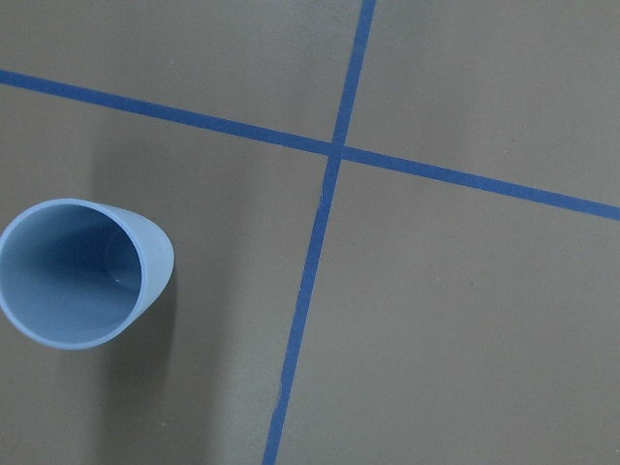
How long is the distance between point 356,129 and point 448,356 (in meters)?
0.19

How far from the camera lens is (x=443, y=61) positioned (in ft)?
1.12

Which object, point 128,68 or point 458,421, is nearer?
point 128,68

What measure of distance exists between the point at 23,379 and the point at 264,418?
18.7 centimetres

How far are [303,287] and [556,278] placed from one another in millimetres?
201

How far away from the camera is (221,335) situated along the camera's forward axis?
1.134 feet

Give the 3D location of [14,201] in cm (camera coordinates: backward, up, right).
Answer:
(-33.5, 2.2, -22.2)

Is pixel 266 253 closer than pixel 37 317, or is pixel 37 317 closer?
pixel 37 317

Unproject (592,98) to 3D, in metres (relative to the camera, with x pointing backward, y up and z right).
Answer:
(-0.348, 0.104, 0.221)

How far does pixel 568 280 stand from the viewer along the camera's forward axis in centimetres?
35.5

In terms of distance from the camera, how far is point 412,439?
35.5cm

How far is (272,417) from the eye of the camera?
13.79 inches

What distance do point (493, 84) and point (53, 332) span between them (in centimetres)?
34.4

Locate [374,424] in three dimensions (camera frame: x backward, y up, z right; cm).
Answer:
(-35.3, -15.3, 5.1)

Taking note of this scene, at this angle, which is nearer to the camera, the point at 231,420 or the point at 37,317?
the point at 37,317

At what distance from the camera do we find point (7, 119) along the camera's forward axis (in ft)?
1.09

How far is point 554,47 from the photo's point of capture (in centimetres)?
34.6

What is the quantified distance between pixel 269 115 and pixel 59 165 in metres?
0.16

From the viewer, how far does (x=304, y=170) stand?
0.34 metres

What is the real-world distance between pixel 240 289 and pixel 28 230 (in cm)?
14.8

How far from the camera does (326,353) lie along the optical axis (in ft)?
1.15
